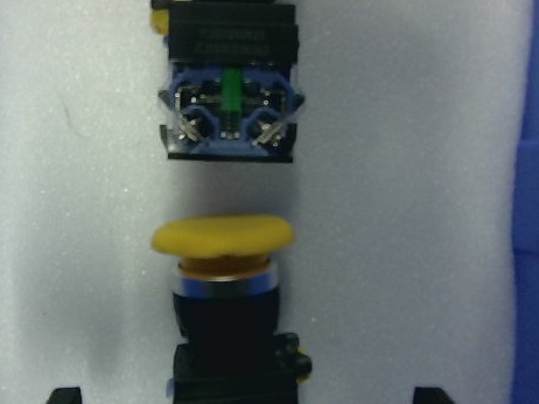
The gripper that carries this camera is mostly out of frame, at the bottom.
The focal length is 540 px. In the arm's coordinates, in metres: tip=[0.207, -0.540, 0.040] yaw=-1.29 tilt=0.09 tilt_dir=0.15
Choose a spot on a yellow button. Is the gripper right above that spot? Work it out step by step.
Yellow button: pixel (256, 234)
Where the gripper would land: (252, 398)
Error right in the image: about 0.001 m
Error up in the image: about 0.050 m
Image right, in the arm's axes = (cos(yaw), sin(yaw)) = (cos(-1.29), sin(-1.29)) = (0.277, -0.961)
Image up, in the arm's axes = (-sin(yaw), cos(yaw)) = (0.961, 0.277)
Move = error right * image right + error up * image up = 0.001 * (0.277, -0.961) + 0.050 * (0.961, 0.277) = (0.048, 0.013) m
New position = tip + move = (0.207, -0.540) + (0.048, 0.013) = (0.255, -0.527) m
Length of the move = sqrt(0.048^2 + 0.013^2) = 0.050 m
Lined up (within 0.02 m)? 0.050 >= 0.02, so no
